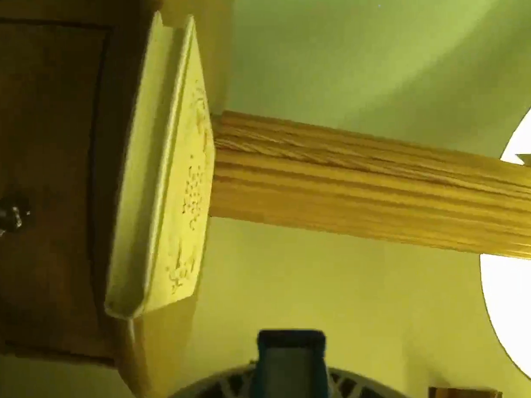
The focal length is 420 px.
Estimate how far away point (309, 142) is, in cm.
43.9
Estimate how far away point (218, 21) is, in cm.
39.3
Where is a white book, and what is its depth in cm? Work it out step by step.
Pixel: (162, 207)
Endpoints: (149, 311), (185, 24)
Apparent size = sqrt((185 - 149)^2 + (311 - 24)^2) = 289 px
True size ≈ 12.7 cm
Depth = focal length * true size / apparent size = 420 * 12.7 / 289 = 18.5 cm
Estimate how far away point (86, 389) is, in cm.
112.9
